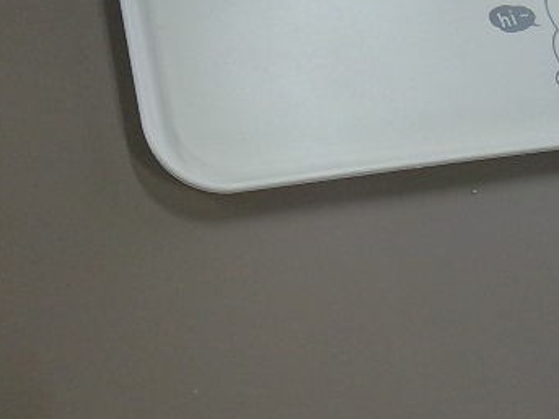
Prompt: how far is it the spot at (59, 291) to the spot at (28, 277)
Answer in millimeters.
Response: 13 millimeters

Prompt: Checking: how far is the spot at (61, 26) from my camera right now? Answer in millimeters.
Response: 344 millimeters

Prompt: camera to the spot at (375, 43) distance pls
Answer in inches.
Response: 14.9 inches

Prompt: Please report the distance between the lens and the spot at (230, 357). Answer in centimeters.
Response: 31.4 centimeters

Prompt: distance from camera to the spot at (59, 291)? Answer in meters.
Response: 0.308 meters

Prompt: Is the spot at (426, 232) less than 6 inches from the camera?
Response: no

